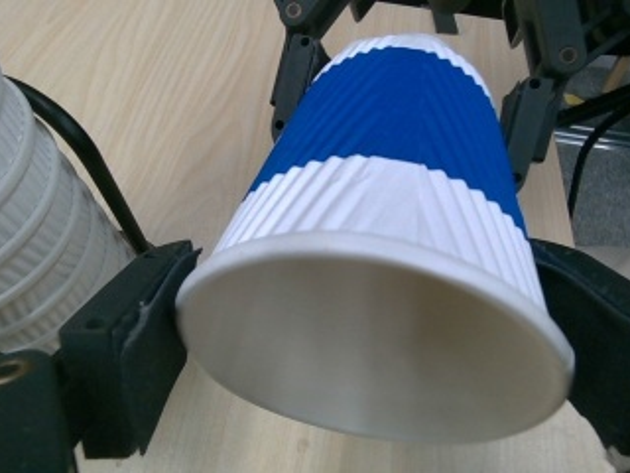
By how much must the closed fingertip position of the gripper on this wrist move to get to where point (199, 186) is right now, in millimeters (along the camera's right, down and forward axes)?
(-86, -41, 168)

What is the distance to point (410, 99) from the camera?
94mm

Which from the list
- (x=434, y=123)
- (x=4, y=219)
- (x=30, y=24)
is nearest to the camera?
(x=434, y=123)

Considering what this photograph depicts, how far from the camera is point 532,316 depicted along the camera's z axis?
0.07 meters

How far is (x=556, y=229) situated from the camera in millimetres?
278

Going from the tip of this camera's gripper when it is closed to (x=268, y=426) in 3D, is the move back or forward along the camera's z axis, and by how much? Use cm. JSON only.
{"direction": "forward", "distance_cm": 9.2}

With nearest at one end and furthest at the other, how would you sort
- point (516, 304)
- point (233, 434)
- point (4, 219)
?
1. point (516, 304)
2. point (4, 219)
3. point (233, 434)

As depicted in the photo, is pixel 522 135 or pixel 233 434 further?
pixel 233 434

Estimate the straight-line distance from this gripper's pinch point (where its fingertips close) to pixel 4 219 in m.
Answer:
0.09

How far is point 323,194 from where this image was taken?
2.80 inches

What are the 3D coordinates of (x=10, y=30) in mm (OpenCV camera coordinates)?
(-269, -182, 375)

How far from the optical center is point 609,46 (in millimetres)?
125

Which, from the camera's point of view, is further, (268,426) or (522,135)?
(268,426)

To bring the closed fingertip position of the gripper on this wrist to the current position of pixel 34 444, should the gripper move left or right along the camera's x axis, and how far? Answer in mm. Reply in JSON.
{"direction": "left", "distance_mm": 42}

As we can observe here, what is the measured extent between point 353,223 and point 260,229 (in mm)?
15

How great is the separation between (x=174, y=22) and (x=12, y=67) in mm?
139

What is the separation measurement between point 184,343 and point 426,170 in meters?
0.06

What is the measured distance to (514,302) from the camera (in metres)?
0.07

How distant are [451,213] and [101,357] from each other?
0.06 meters

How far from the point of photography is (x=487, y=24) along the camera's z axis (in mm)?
399

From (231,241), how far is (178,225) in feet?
0.68

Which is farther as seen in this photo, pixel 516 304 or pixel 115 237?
pixel 115 237

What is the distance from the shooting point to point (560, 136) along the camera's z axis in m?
1.20

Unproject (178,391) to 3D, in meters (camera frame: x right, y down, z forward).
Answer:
(-0.068, 0.077, 0.212)

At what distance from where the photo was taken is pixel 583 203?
3.561 ft

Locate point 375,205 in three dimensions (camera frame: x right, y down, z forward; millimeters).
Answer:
(10, -5, 71)

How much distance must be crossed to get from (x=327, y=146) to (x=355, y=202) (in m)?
0.02
